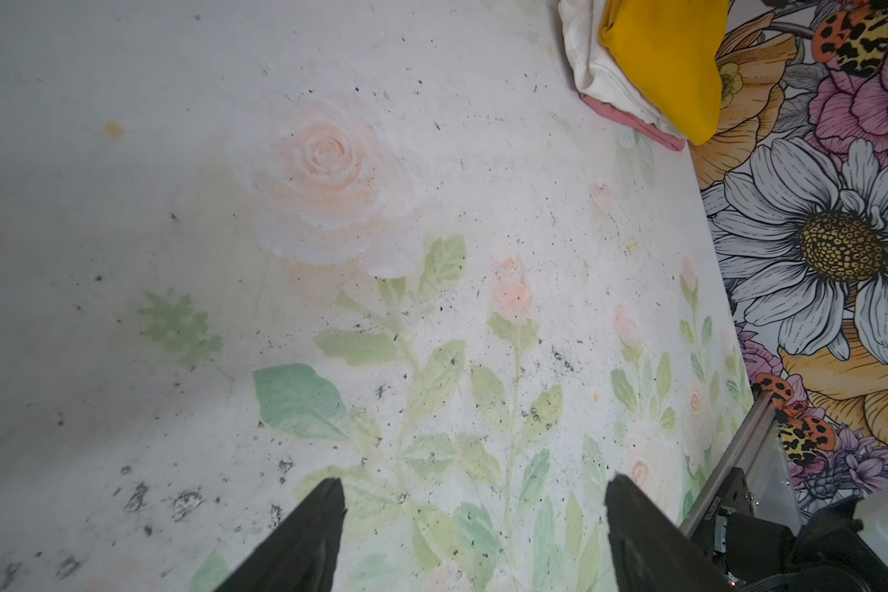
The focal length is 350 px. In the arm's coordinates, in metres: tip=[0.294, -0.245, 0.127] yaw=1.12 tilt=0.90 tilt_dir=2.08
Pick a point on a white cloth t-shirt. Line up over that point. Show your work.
White cloth t-shirt: pixel (595, 81)
Going straight down, the gripper lands at: (346, 448)
Gap right in the image ≈ 0.211 m
Gap up in the image ≈ 0.309 m
Image right, in the arm's axes = (cos(yaw), sin(yaw)) = (cos(1.12), sin(1.12)) = (0.436, 0.900)
Image up, in the arm's axes = (-sin(yaw), cos(yaw)) = (-0.900, 0.436)
Move = gap right × image right + gap up × image up = 0.211 × (0.436, 0.900) + 0.309 × (-0.900, 0.436) = (-0.186, 0.325) m
New position = tip + move = (0.294, -0.245) + (-0.186, 0.325) = (0.108, 0.080) m
Distance to move = √((-0.186)² + 0.325²) = 0.374 m
Already lined up (within 0.02 m)? 0.374 ≥ 0.02, so no
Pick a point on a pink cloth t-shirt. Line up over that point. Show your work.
Pink cloth t-shirt: pixel (622, 120)
Going straight down, the gripper lands at: (346, 448)
Gap right in the image ≈ 0.296 m
Gap up in the image ≈ 0.321 m
Image right, in the arm's axes = (cos(yaw), sin(yaw)) = (cos(1.12), sin(1.12)) = (0.436, 0.900)
Image up, in the arm's axes = (-sin(yaw), cos(yaw)) = (-0.900, 0.436)
Move = gap right × image right + gap up × image up = 0.296 × (0.436, 0.900) + 0.321 × (-0.900, 0.436) = (-0.160, 0.406) m
New position = tip + move = (0.294, -0.245) + (-0.160, 0.406) = (0.134, 0.161) m
Distance to move = √((-0.160)² + 0.406²) = 0.436 m
Already lined up (within 0.02 m)? 0.436 ≥ 0.02, so no
